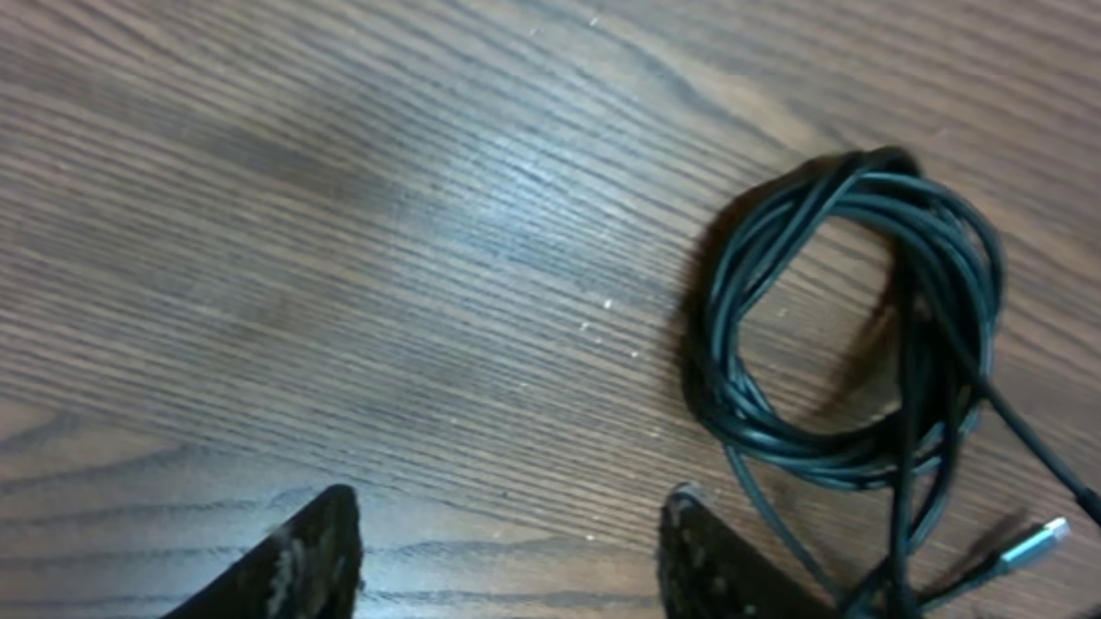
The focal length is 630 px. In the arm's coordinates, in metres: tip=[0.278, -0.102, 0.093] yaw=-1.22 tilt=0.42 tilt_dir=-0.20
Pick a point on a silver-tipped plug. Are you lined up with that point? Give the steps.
Silver-tipped plug: at (1028, 544)
Going straight down, the gripper lands at: (437, 376)
Gap right in the picture ≈ 0.241 m
Gap up in the picture ≈ -0.080 m
Picture right, in the arm's axes = (cos(yaw), sin(yaw)) = (cos(-1.22), sin(-1.22)) = (0.344, -0.939)
Picture up, in the arm's axes = (-sin(yaw), cos(yaw)) = (0.939, 0.344)
Move = gap right · picture right + gap up · picture up = 0.241 · (0.344, -0.939) + (-0.080) · (0.939, 0.344) = (0.008, -0.254) m
New position = tip + move = (0.278, -0.102) + (0.008, -0.254) = (0.286, -0.356) m
Distance to move = √(0.008² + (-0.254)²) = 0.254 m
Lined up (within 0.02 m)? 0.254 ≥ 0.02, so no
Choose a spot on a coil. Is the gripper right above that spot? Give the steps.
Coil: at (855, 319)
Going straight down, the gripper lands at: (437, 376)
Gap right in the picture ≈ 0.149 m
Gap up in the picture ≈ 0.016 m
Picture right, in the arm's axes = (cos(yaw), sin(yaw)) = (cos(-1.22), sin(-1.22)) = (0.344, -0.939)
Picture up, in the arm's axes = (-sin(yaw), cos(yaw)) = (0.939, 0.344)
Move = gap right · picture right + gap up · picture up = 0.149 · (0.344, -0.939) + 0.016 · (0.939, 0.344) = (0.066, -0.134) m
New position = tip + move = (0.278, -0.102) + (0.066, -0.134) = (0.344, -0.236) m
Distance to move = √(0.066² + (-0.134)²) = 0.149 m
Lined up (within 0.02 m)? 0.149 ≥ 0.02, so no
